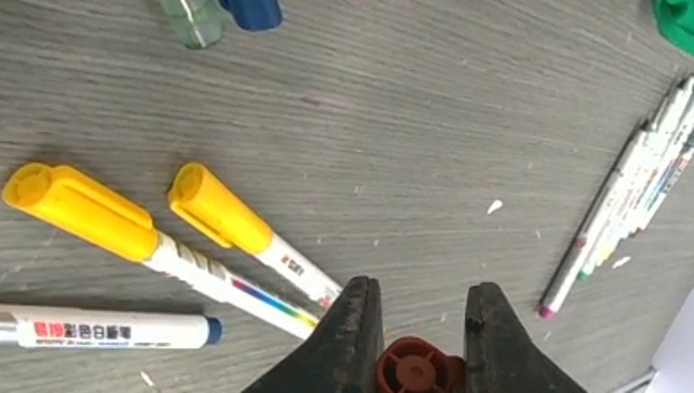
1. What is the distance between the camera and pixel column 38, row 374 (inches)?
roughly 8.7 inches
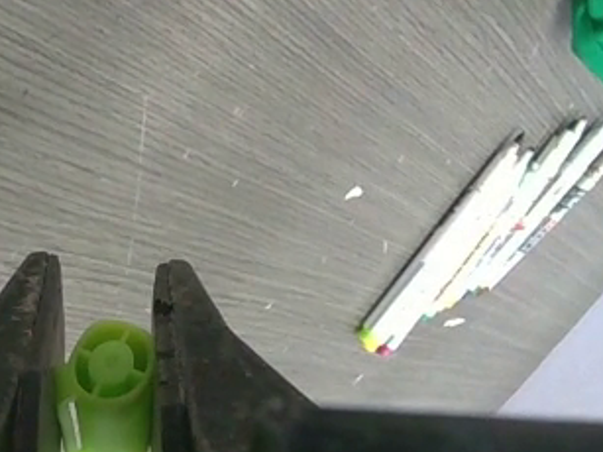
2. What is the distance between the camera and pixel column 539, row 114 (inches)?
roughly 18.3 inches
